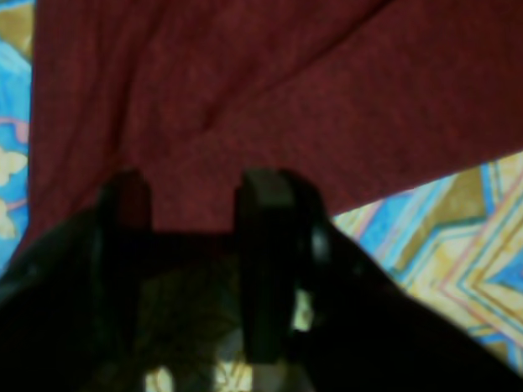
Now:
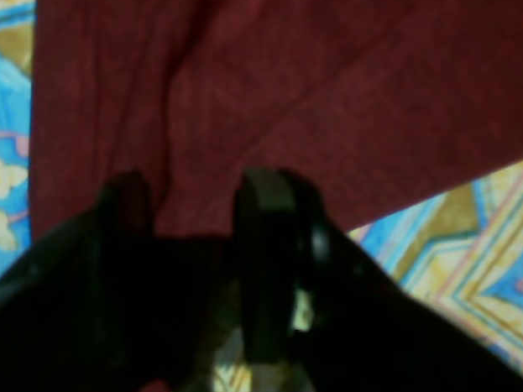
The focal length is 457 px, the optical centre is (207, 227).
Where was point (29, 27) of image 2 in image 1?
[30, 8]
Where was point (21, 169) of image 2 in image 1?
[20, 156]
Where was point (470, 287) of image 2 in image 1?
[476, 274]
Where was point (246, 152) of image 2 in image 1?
[250, 137]
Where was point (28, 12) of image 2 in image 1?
out of view
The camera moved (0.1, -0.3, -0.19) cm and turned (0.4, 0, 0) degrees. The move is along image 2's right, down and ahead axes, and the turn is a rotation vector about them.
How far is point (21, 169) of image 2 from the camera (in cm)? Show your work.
Match in image 1: (20, 156)
Lens distortion: small
With the camera's turn undone = (20, 156) rotated by (-0.4, 0, 0) degrees = (20, 159)
Parallax in y = 159 - 169 = -10 px
Pixels from centre = 159 - 227 = -68 px
Depth = (focal length * move down - pixels from centre * move ahead) / parallax = (457 * (-0.3) - (-68) * (-0.19)) / (-10) = (-137.1 - 12.92) / (-10) = -150.02 / (-10) = 15.0 cm
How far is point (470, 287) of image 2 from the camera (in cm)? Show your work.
Match in image 1: (476, 274)
Lens distortion: small
With the camera's turn undone = (476, 274) rotated by (-0.4, 0, 0) degrees = (476, 277)
Parallax in y = 277 - 287 = -10 px
Pixels from centre = 277 - 227 = 50 px
Depth = (focal length * move down - pixels from centre * move ahead) / parallax = (457 * (-0.3) - 50 * (-0.19)) / (-10) = (-137.1 - (-9.5)) / (-10) = -127.6 / (-10) = 12.8 cm
